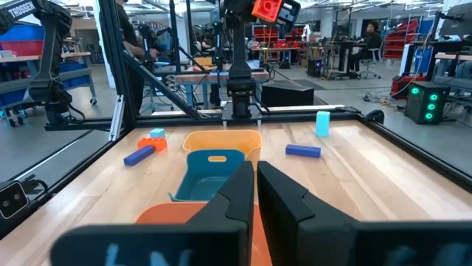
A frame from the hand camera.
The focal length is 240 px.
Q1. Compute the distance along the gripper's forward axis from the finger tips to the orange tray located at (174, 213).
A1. Approx. 13.8 cm.

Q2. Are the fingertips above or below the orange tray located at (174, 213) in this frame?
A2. Above.

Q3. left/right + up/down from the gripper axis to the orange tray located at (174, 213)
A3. 8.4 cm left, 13.8 cm down.

